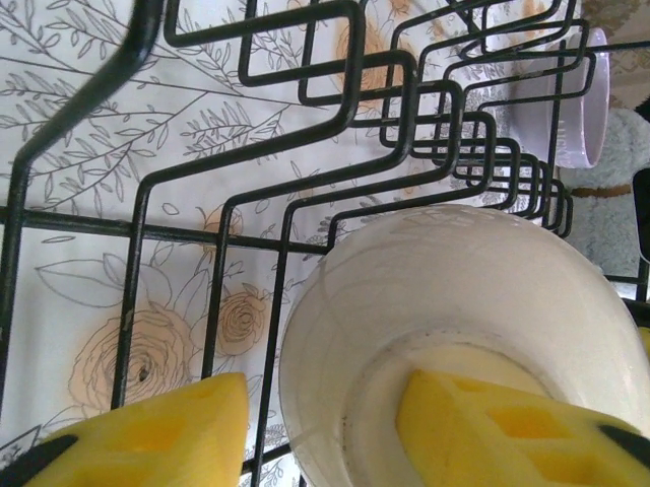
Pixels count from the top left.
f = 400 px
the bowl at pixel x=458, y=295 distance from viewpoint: 9.3 centimeters
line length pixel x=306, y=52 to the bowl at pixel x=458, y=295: 13.3 centimeters
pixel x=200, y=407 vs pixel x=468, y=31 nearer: Pixel x=200, y=407
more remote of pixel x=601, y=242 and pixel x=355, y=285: Pixel x=601, y=242
